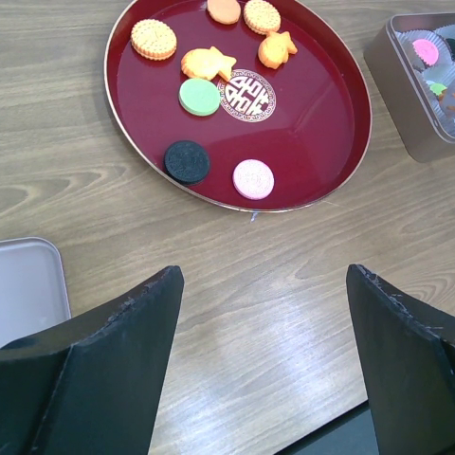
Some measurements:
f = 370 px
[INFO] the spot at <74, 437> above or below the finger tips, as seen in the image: below
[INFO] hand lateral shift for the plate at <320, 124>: 6.8 cm to the right
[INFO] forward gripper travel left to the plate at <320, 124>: 30.4 cm
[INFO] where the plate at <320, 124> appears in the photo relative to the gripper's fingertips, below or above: above
